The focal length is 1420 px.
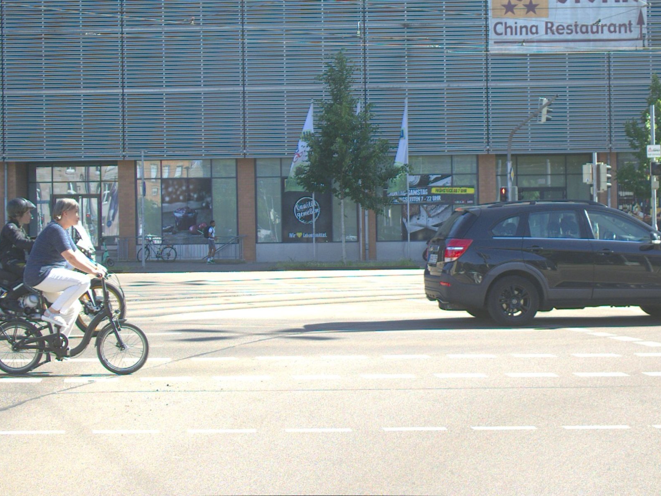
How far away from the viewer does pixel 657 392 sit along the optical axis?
1261 cm

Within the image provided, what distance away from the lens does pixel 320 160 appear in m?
60.6

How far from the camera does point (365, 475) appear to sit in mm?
8625

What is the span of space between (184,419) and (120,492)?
272cm

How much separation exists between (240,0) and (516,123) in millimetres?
13340

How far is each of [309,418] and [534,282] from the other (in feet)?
29.5

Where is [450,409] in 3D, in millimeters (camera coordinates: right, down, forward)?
(978, 1305, 11528)

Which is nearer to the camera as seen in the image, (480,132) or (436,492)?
(436,492)

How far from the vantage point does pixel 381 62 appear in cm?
6233

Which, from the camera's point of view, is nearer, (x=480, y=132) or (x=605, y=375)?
(x=605, y=375)

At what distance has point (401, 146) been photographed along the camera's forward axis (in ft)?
176

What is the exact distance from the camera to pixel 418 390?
41.3 feet

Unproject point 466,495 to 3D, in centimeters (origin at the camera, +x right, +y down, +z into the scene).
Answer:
(77, 140, 806)

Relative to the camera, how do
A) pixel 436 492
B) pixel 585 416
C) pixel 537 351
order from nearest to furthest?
1. pixel 436 492
2. pixel 585 416
3. pixel 537 351

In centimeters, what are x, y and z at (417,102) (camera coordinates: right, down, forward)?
(385, -637, 6233)

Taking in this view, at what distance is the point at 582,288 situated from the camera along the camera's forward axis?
1929 centimetres

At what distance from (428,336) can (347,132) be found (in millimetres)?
36459

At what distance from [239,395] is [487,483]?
4.15 meters

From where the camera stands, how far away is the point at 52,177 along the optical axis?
65.4 m

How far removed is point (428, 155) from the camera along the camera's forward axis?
207 feet

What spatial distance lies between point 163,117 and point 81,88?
3845mm

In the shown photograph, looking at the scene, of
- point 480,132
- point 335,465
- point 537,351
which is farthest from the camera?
point 480,132

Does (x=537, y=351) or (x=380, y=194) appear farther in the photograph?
(x=380, y=194)
